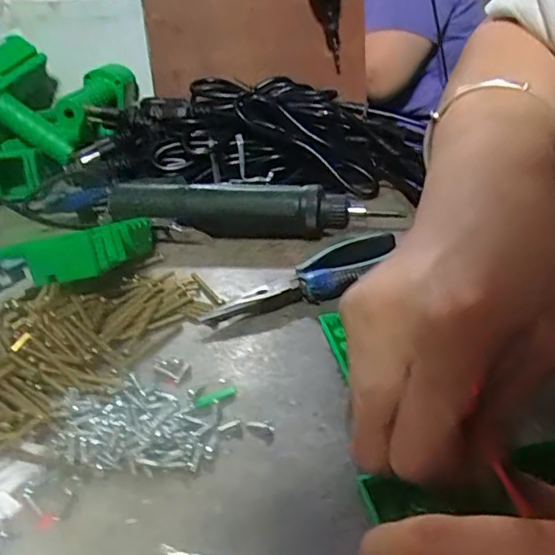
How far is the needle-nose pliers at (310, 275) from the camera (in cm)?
37.0
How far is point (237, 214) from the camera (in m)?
0.441
